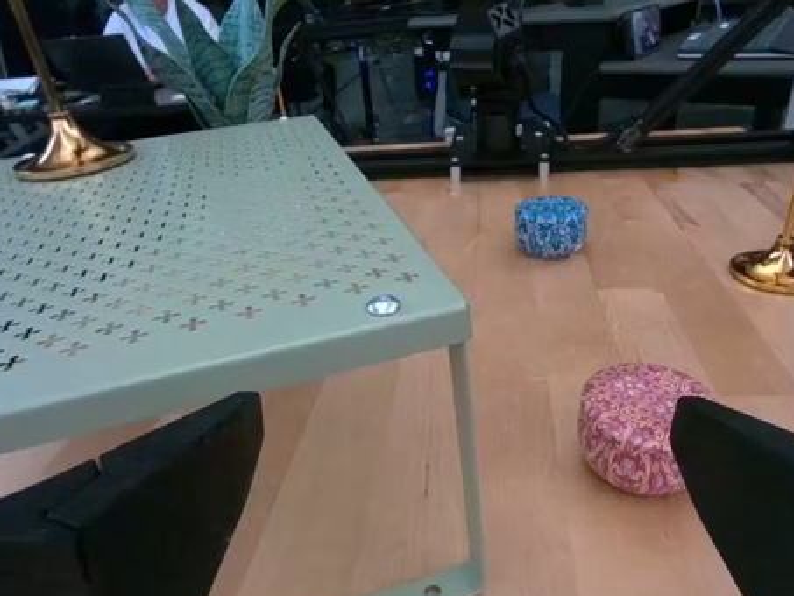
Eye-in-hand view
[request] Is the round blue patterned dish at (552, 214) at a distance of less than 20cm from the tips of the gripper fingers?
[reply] no
